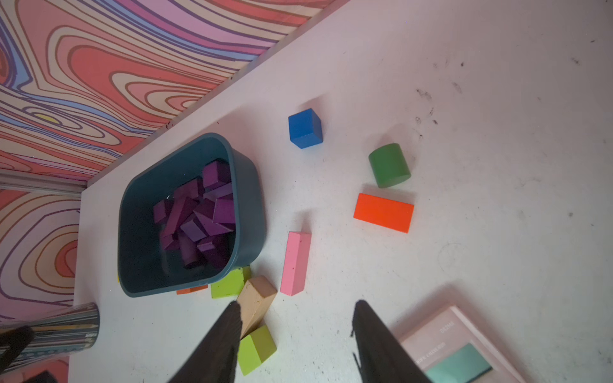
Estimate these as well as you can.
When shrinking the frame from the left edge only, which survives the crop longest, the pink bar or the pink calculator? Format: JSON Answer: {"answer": "the pink calculator"}
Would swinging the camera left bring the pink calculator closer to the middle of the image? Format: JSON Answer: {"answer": "no"}
